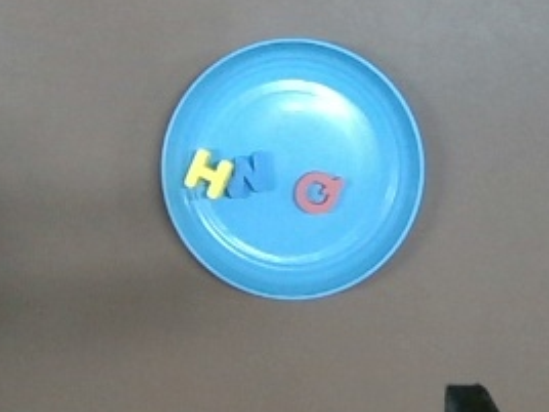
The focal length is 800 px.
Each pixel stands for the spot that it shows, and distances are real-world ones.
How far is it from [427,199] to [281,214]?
0.374 feet

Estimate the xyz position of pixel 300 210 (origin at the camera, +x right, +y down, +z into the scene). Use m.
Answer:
(0.020, 0.002, 0.622)

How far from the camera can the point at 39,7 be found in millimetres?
612

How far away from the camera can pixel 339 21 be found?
0.605m

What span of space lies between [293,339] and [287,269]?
0.060m

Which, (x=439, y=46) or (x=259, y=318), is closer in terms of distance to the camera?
(x=439, y=46)

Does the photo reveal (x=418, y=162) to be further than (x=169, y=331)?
No

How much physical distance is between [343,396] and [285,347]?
60 millimetres

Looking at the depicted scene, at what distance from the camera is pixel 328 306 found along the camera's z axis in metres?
0.640

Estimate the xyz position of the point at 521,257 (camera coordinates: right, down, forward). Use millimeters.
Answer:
(193, 39, 629)

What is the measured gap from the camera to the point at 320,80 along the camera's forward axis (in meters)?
0.604

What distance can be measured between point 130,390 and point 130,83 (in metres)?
0.247

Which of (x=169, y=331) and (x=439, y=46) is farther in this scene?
(x=169, y=331)

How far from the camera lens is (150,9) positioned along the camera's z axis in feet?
1.997

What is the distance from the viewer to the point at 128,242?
2.095 ft

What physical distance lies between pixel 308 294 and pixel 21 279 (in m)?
0.232

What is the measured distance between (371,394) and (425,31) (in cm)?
28.9

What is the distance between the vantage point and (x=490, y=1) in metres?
0.599

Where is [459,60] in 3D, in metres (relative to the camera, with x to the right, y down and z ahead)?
(0.144, -0.113, 0.607)

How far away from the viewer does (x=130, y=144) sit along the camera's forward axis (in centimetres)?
62.6

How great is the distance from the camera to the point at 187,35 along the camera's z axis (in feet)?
2.004
